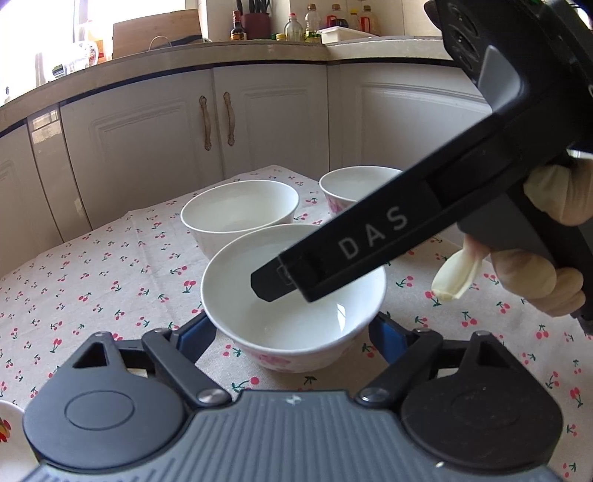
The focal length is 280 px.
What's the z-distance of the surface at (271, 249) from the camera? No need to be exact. About 201 mm
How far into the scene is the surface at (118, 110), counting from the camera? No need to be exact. About 474 mm
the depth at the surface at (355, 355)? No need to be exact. About 170 mm
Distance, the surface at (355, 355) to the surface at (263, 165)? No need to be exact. About 690 mm
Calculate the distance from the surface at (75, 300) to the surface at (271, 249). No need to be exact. About 227 mm
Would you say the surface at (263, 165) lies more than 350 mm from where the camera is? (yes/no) Yes
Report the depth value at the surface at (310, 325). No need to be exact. About 169 mm
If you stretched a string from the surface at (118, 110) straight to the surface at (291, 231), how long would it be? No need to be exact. About 562 mm
